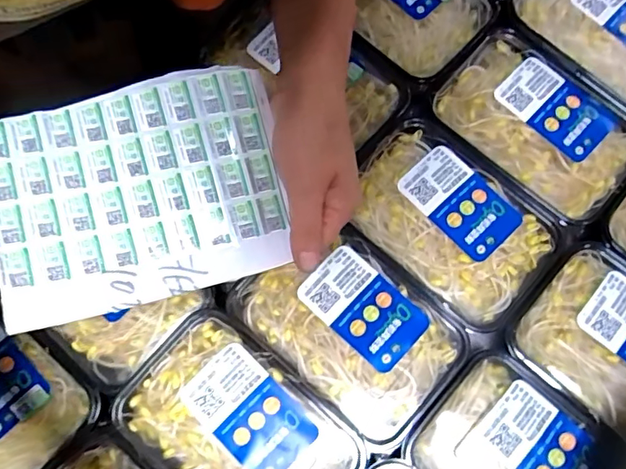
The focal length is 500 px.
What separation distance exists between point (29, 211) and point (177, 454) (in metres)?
0.20

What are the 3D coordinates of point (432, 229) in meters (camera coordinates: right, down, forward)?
(0.102, -0.003, 0.416)

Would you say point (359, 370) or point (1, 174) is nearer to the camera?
point (1, 174)

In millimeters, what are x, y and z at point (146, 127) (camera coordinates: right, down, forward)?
(-108, -69, 348)

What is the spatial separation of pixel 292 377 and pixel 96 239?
17.0 centimetres

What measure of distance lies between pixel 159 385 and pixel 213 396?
46mm

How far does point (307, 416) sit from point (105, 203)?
0.21 m

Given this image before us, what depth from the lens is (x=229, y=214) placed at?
34.6 cm

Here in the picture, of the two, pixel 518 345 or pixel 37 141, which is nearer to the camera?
pixel 37 141

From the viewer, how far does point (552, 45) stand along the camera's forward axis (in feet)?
1.48

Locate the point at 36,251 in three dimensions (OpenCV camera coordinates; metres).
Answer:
(-0.171, 0.012, 0.332)

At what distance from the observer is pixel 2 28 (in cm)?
28.6

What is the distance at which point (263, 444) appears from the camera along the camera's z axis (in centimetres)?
37.2

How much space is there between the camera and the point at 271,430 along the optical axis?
1.225 ft

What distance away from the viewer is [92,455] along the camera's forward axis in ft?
1.30

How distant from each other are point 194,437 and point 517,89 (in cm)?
40.3

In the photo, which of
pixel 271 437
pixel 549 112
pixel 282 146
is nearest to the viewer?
pixel 282 146

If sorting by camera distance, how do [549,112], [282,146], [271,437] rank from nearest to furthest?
1. [282,146]
2. [271,437]
3. [549,112]

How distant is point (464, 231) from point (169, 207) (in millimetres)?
234

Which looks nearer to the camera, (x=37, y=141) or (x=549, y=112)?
(x=37, y=141)

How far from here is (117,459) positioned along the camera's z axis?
0.39 m

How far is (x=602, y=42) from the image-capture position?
44.8 cm

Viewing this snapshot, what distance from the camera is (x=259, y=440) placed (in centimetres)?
37.2
